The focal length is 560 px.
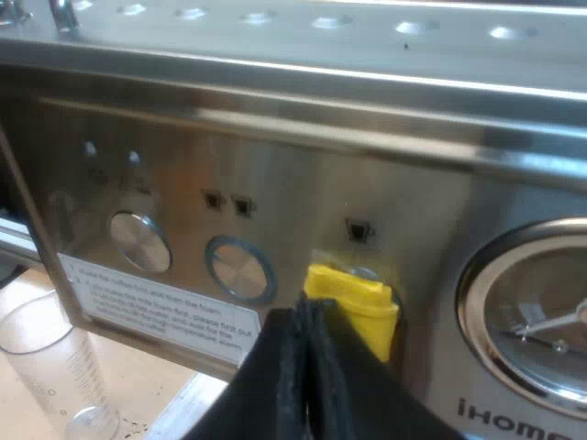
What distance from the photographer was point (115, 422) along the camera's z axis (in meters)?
0.430

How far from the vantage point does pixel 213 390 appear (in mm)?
392

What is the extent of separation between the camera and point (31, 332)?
1.198ft

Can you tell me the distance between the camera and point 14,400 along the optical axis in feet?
1.494

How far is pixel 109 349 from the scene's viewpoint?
1.620ft

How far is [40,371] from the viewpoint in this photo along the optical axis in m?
0.366

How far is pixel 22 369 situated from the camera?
0.363 m

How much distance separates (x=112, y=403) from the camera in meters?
0.442

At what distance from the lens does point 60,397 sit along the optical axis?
15.34 inches
